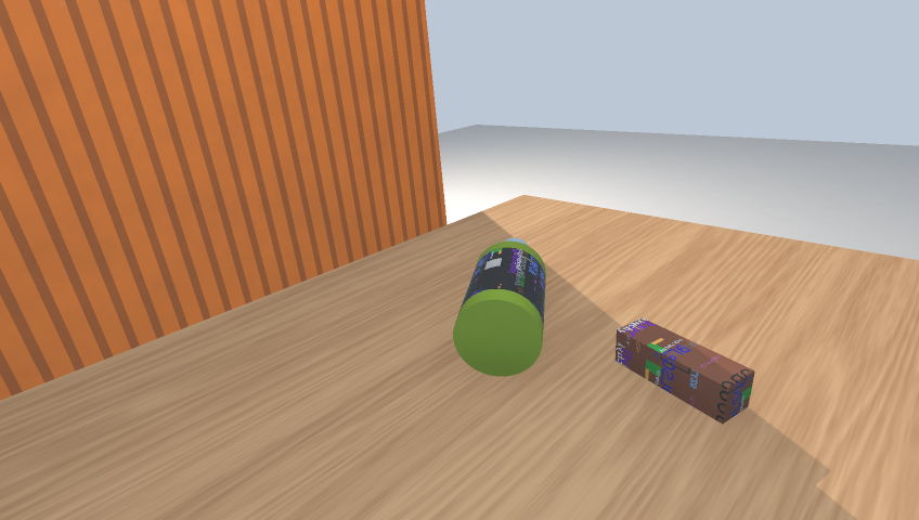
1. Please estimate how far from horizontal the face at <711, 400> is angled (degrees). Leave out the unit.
90
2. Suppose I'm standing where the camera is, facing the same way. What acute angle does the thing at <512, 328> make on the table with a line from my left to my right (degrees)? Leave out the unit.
80
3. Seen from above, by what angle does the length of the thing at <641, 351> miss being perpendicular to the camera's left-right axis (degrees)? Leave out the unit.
29
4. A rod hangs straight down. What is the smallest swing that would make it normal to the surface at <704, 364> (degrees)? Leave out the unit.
0
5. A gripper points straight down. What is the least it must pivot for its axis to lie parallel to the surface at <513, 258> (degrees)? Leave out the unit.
78
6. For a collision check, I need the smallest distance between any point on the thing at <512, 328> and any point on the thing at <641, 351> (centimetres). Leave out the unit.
4.8
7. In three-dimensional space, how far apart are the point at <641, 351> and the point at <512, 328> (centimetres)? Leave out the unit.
8.3
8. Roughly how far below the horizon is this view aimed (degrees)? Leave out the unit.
23
